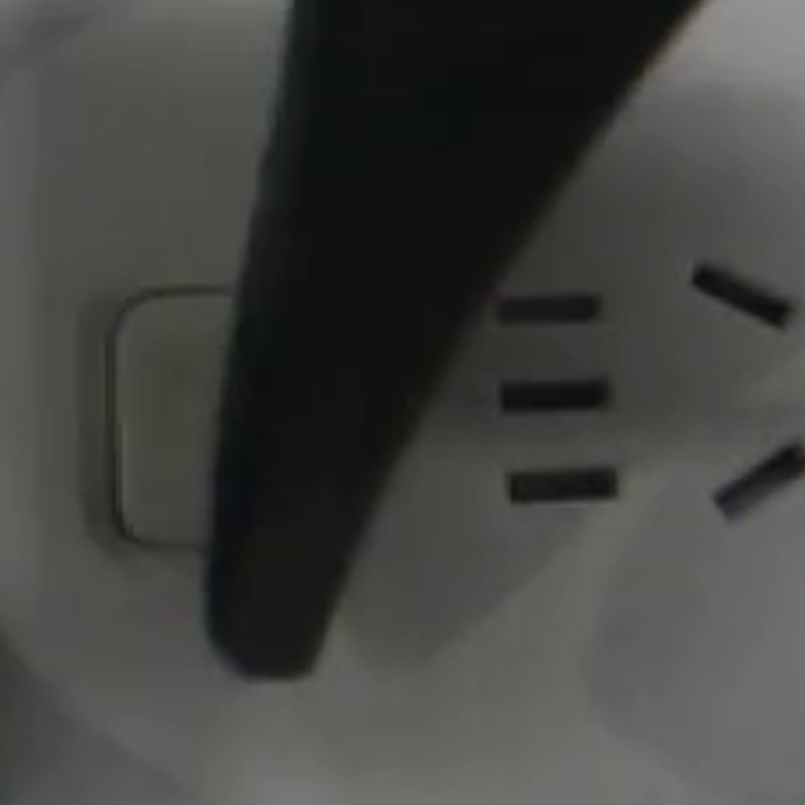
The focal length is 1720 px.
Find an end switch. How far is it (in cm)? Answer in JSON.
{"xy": [166, 418], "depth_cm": 11.8}
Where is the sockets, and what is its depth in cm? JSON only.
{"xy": [617, 390], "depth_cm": 12.1}
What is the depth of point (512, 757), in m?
0.113
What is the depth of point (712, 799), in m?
0.114
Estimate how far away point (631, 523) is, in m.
0.119
